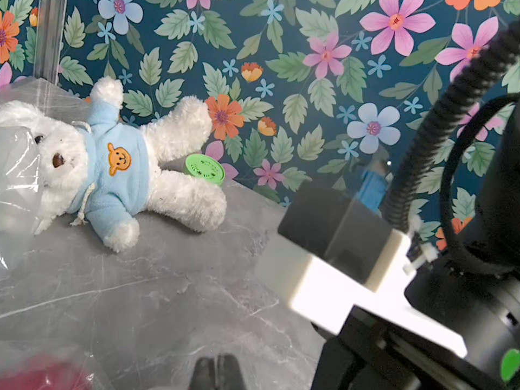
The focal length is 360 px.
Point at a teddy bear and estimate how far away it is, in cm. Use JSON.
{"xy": [104, 178], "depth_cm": 45.2}
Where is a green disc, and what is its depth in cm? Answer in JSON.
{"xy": [202, 167], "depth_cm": 57.9}
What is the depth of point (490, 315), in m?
0.162
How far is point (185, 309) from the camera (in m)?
0.440
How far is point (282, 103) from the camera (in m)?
0.664
